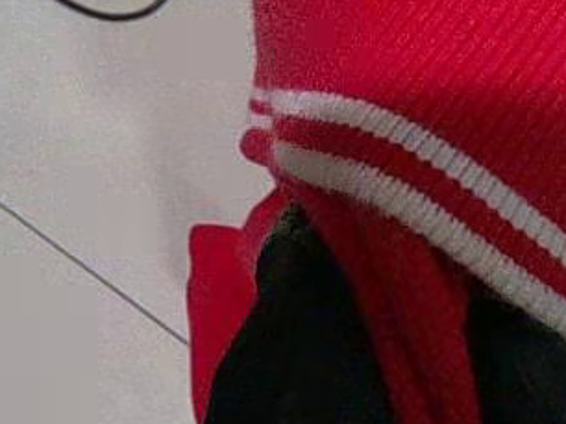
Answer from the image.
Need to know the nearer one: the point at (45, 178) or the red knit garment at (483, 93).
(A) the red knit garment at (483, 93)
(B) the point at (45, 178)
A
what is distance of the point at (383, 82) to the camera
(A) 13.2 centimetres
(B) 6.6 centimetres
B
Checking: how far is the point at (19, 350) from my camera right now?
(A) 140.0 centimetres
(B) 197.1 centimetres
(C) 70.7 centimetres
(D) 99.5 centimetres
C
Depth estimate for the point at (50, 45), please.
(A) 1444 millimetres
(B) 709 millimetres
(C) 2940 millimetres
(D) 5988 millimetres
B
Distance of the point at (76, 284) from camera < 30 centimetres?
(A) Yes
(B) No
B
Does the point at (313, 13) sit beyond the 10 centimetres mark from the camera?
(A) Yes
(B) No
B
